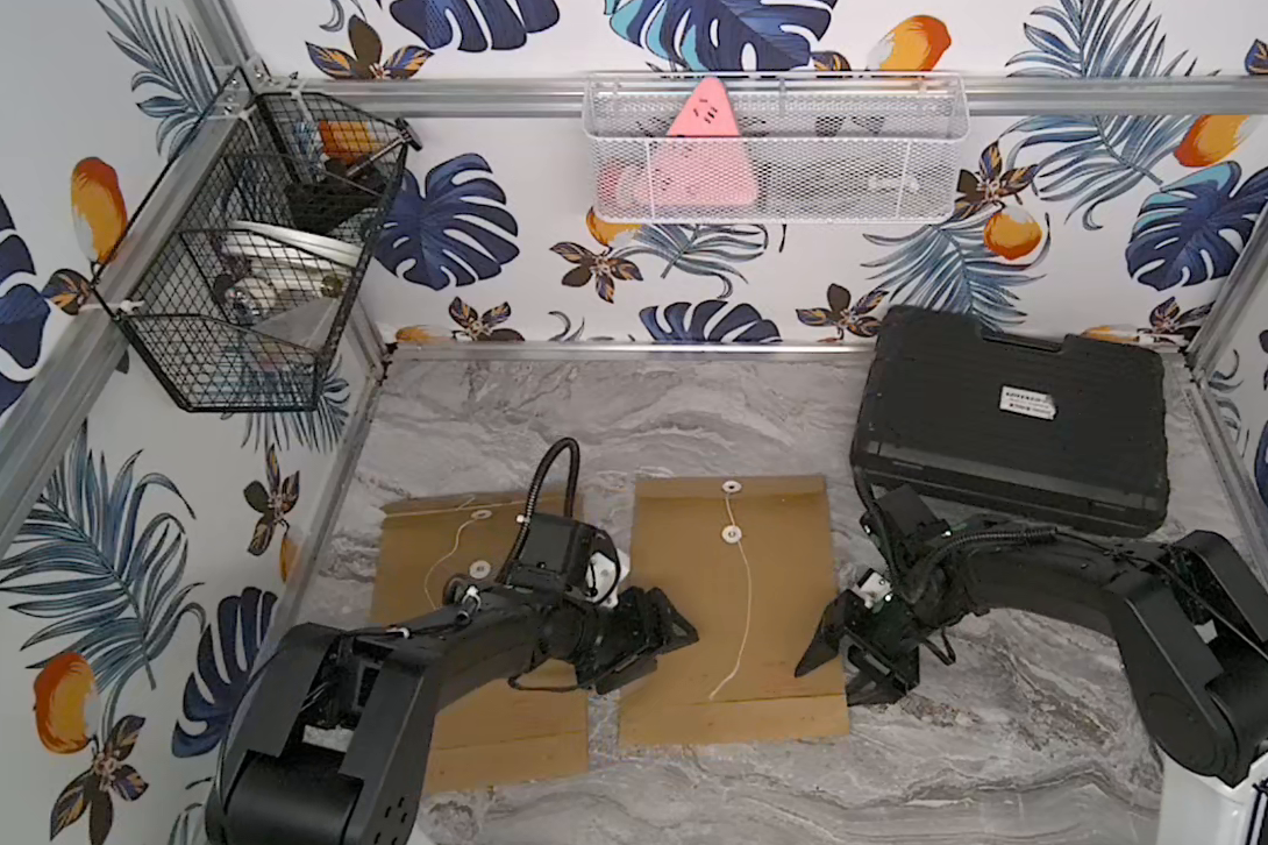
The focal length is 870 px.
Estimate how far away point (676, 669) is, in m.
0.959
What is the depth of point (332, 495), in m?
1.140
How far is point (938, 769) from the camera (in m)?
0.876
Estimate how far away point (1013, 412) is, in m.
1.074
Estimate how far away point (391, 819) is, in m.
0.474
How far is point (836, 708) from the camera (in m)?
0.889
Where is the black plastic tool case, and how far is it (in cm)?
(1076, 424), 107.1 cm
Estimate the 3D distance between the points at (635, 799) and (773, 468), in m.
0.438
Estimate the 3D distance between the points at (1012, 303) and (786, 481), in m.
0.427
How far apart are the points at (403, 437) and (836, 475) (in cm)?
57.5
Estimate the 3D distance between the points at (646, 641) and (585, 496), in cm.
30.6
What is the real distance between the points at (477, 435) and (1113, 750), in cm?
84.3
